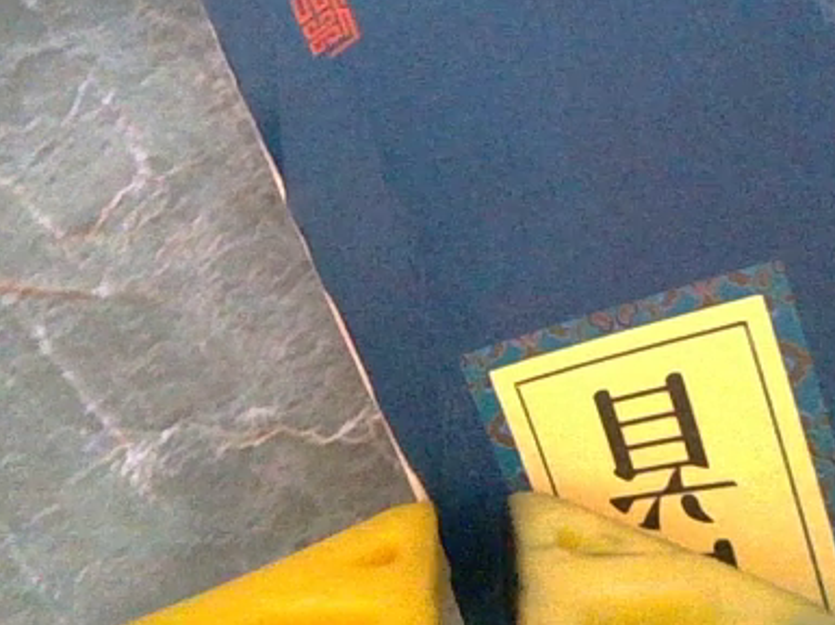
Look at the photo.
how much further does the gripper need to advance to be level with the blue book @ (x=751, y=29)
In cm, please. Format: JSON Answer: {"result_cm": 1.2}
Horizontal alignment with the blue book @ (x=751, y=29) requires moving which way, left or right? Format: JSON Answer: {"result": "right"}
